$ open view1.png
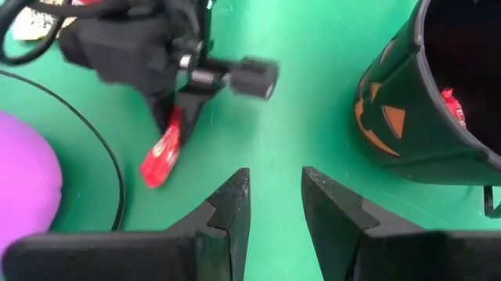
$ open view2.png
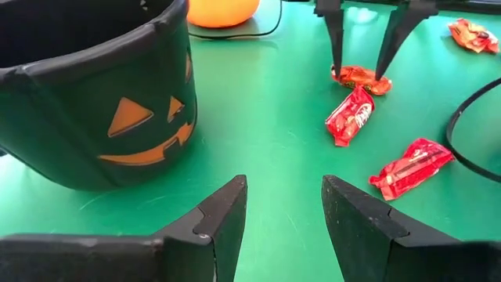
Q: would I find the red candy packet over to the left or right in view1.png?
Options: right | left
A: left
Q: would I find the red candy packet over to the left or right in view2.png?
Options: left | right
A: right
